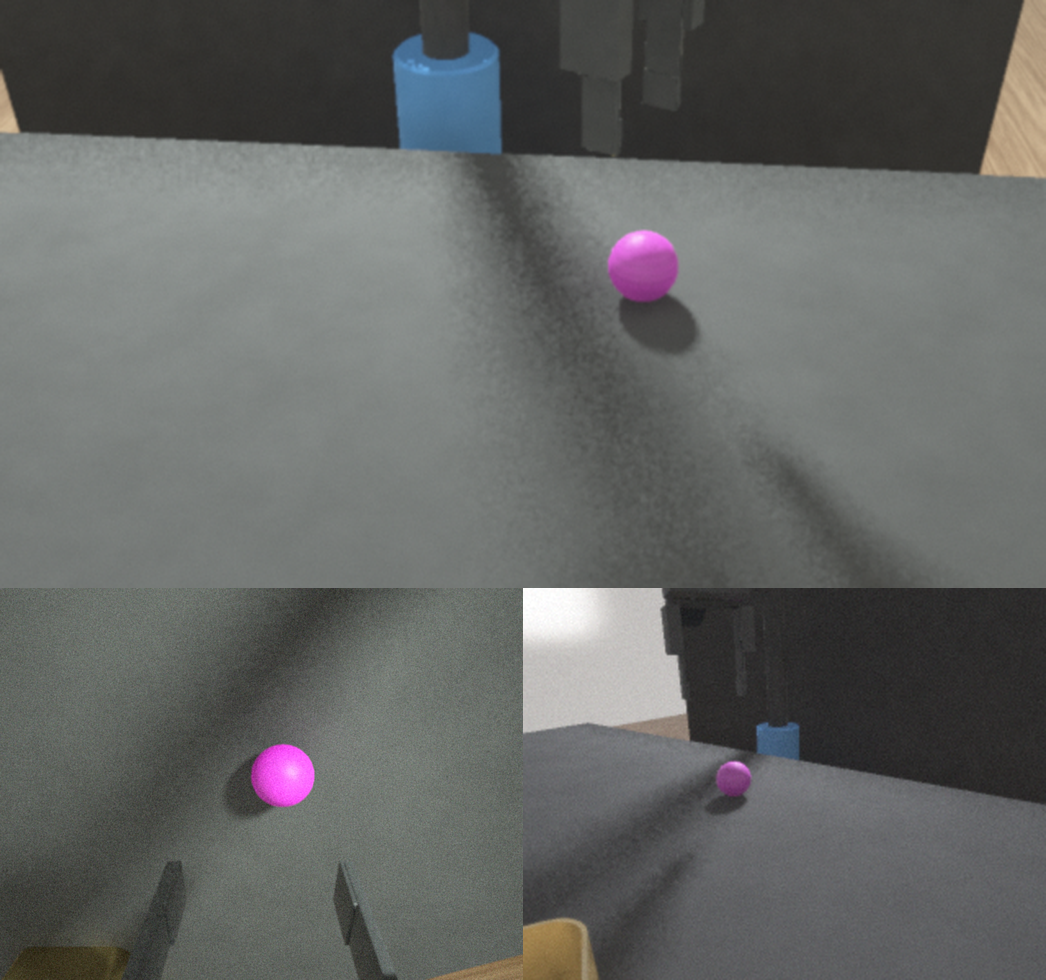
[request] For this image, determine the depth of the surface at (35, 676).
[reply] roughly 0.201 meters
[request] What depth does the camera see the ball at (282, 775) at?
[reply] roughly 0.191 meters
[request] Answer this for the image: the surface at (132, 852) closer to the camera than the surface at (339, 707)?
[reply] nope
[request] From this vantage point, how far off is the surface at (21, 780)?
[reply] roughly 0.239 meters
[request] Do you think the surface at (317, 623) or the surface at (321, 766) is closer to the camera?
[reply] the surface at (317, 623)
